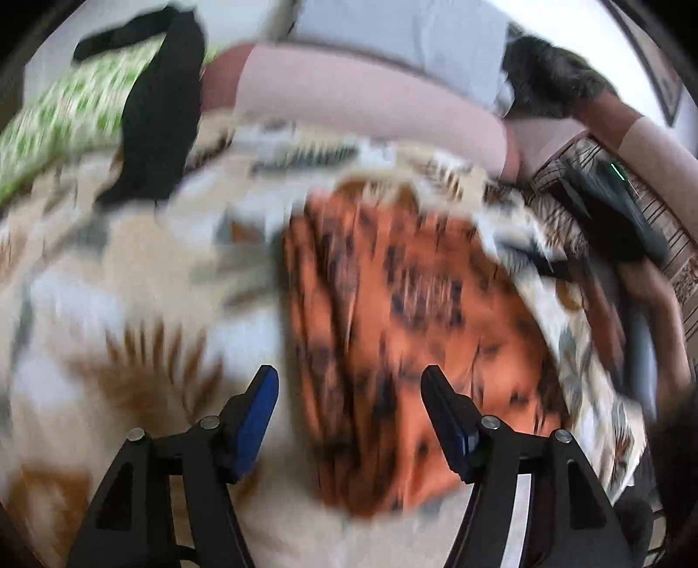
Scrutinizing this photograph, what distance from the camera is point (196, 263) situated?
0.684 ft

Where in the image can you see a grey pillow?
[402, 31]

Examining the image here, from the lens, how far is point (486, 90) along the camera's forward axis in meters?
0.48

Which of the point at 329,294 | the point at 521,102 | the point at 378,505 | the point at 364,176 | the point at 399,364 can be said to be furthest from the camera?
the point at 521,102

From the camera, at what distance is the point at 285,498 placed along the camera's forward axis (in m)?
0.12

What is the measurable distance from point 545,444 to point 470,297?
0.524 feet

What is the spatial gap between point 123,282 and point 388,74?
597mm

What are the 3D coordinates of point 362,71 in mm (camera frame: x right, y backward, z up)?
(30, -394, 462)

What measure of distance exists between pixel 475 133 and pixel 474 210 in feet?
0.77

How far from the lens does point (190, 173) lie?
28.6 centimetres

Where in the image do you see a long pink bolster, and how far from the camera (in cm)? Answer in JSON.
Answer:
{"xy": [361, 96], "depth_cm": 40.1}

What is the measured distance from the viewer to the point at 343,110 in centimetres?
40.4

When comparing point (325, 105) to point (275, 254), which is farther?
point (325, 105)

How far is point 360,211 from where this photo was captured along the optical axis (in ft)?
0.74

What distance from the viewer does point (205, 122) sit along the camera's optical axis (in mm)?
331

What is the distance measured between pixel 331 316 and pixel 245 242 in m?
0.14

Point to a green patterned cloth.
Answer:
[65,114]

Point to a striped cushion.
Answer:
(672, 236)

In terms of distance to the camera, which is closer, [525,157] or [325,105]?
[325,105]

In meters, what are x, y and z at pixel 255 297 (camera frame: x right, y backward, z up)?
(-0.073, -0.204, 0.002)

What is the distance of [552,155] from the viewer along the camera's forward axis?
49.9 centimetres

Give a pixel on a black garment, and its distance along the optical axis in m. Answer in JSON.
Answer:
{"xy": [161, 114], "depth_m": 0.234}

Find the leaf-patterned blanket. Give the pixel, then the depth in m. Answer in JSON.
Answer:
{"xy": [130, 306], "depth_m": 0.163}
